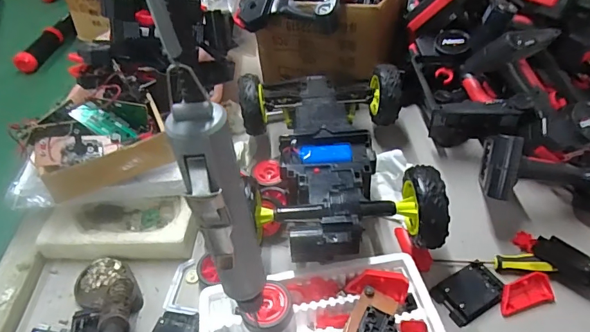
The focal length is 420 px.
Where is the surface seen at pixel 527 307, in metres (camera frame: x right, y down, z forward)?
(0.270, 0.163, 0.482)

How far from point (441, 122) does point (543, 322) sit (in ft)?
0.951

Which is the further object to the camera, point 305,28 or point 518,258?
point 305,28

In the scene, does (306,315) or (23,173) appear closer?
(306,315)

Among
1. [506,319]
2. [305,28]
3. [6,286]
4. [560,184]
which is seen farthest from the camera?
[305,28]

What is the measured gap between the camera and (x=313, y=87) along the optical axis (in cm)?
68.0

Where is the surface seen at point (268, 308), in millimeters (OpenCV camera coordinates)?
(-28, 154, 450)

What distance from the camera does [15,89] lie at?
890mm

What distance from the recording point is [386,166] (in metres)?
0.622

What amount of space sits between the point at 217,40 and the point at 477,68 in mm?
419

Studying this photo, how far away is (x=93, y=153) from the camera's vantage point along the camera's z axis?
0.542 metres

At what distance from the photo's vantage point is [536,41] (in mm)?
595

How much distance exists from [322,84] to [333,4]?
0.127 meters

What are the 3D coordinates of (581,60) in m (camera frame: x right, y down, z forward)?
(0.436, -0.160, 0.634)

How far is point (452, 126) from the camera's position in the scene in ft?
2.060

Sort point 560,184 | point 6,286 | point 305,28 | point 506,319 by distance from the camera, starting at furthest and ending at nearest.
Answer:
point 305,28 > point 560,184 > point 6,286 > point 506,319

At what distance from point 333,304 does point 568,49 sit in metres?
0.524

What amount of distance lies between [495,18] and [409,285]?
1.324 feet

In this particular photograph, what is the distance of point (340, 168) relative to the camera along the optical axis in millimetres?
537

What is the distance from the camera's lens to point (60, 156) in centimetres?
53.1

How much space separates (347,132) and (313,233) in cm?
18.4

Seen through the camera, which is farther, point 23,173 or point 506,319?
point 23,173

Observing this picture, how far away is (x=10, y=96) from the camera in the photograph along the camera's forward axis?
874 millimetres
